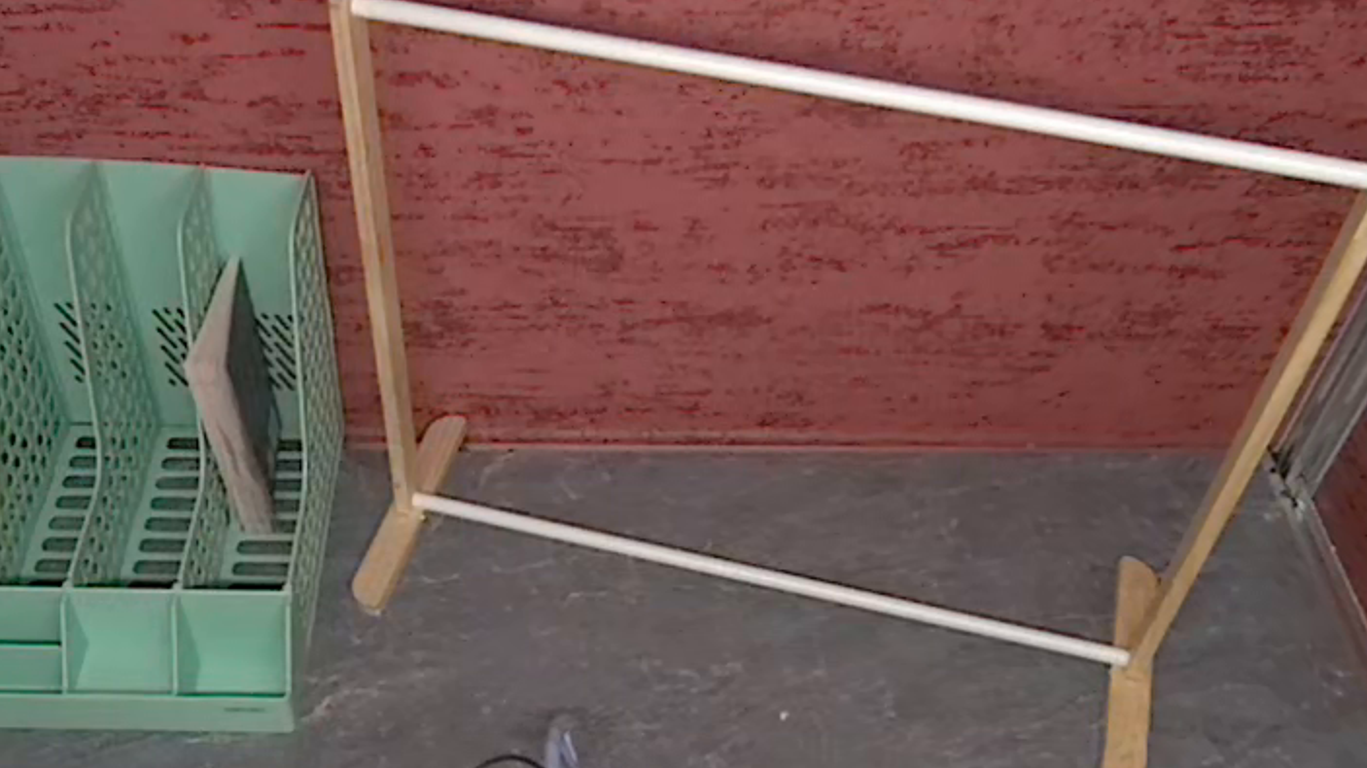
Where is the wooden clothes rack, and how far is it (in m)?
(422, 450), 1.225 m
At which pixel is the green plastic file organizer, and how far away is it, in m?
(117, 597), 1.013 m
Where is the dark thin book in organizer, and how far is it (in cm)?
(228, 374), 103.2 cm
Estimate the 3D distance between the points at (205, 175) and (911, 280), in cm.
55.7
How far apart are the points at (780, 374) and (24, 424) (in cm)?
63.0
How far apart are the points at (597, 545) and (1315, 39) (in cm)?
62.5
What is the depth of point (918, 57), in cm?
98.2
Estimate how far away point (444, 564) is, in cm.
116.3
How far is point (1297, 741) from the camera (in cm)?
105.6
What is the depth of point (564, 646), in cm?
111.1
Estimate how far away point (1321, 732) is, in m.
1.060
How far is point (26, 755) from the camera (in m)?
1.038
